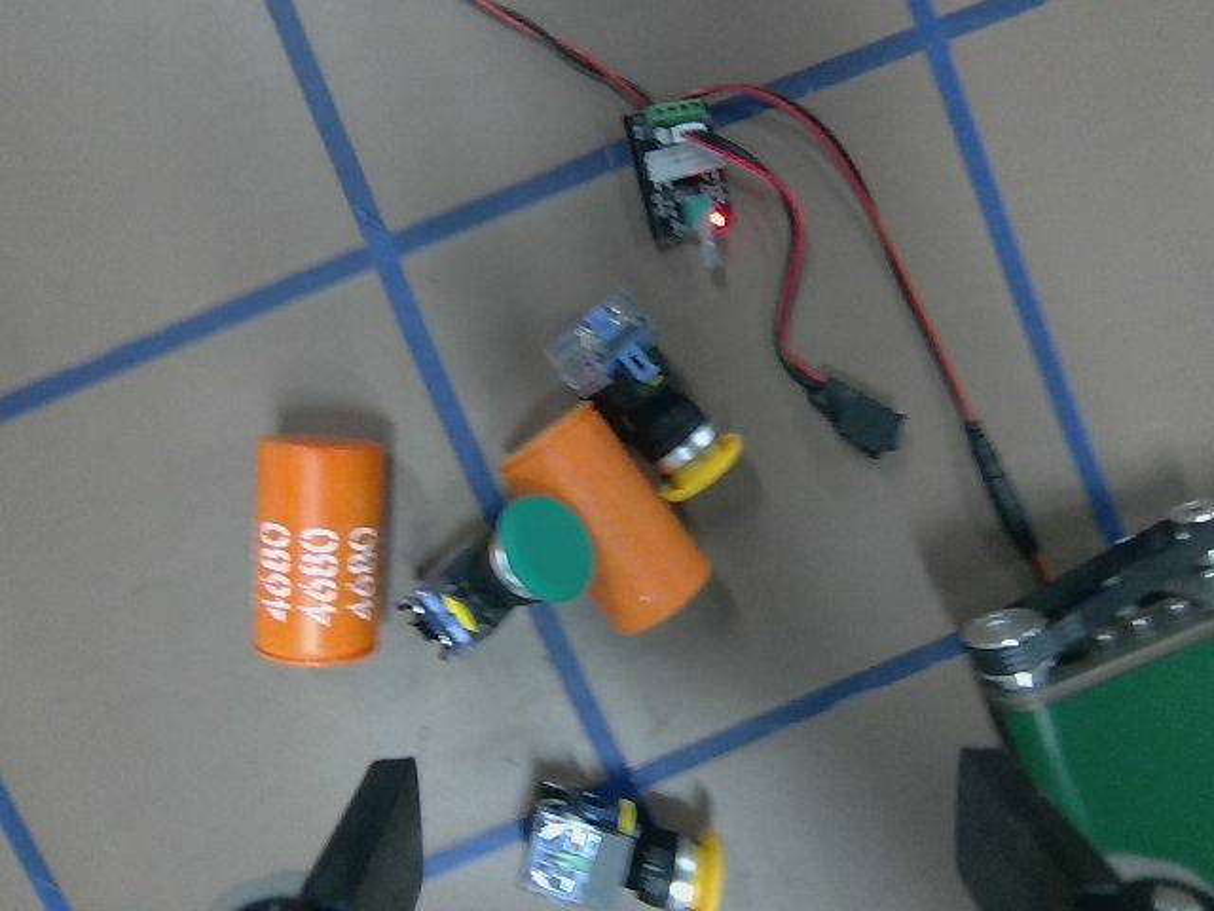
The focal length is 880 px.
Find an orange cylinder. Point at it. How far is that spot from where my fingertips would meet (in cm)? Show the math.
Where the fingertips would meet: pixel (680, 773), depth ≈ 16.0 cm
Orange cylinder: pixel (651, 568), depth ≈ 33.6 cm
Ahead = object depth − fingertip depth = 33.6 − 16.0 = 17.6 cm
Right of the fingertips ≈ 0.2 cm
Down from the fingertips ≈ -1.5 cm
Straight-line distance = √(ahead² + right² + down²) = √(17.6² + 0.2² + (-1.5)²) = 17.7 cm
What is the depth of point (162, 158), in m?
0.34
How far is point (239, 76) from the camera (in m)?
0.34
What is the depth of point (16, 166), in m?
0.34
